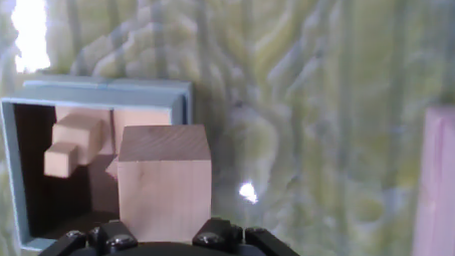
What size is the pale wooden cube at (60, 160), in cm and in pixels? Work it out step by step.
Actual size: about 2.7 cm
Edges: (60, 143), (60, 177)
Size in pixels = 177 - 143 = 34 px
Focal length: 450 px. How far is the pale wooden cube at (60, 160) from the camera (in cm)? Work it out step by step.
Depth = focal length * actual size / size in pixels = 450 * 2.7 / 34 = 35.7 cm
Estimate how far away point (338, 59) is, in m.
0.384
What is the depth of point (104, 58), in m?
0.427
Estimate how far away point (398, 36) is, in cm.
36.9
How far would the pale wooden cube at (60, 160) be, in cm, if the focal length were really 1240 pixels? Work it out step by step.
Depth = focal length * actual size / size in pixels = 1240 * 2.7 / 34 = 98.5 cm
